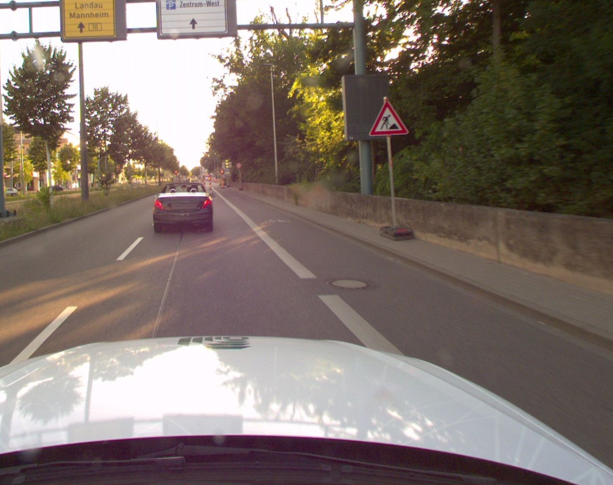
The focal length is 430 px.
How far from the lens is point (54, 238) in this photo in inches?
400

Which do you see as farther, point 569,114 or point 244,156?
point 244,156

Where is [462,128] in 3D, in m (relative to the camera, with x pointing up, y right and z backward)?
(2.42, 3.18, -9.94)

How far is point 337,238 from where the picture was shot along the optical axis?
418 inches

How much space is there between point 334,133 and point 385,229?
34.4ft

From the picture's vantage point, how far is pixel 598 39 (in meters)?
6.65

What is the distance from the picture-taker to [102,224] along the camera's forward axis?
13743 mm

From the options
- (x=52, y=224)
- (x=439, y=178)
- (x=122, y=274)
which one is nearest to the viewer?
(x=122, y=274)

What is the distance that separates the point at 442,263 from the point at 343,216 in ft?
22.4

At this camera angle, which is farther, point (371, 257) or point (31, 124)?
point (31, 124)

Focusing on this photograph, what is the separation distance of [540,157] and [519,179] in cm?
47

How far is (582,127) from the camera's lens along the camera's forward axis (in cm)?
791

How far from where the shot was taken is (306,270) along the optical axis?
726 cm

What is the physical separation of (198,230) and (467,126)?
7.04m

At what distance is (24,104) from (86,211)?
495 cm

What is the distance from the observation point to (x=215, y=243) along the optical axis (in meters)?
9.71

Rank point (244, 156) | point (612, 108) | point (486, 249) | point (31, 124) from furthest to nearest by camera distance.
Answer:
point (244, 156) → point (31, 124) → point (612, 108) → point (486, 249)

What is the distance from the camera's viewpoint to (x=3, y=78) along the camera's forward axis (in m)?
14.3

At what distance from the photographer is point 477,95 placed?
8409 mm

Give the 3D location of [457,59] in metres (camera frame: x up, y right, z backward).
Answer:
(5.49, 4.41, -13.75)

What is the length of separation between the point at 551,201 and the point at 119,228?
34.6 ft

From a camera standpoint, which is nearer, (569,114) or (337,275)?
(337,275)

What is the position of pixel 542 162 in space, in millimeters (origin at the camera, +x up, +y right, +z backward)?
(1353, 3706, -8036)
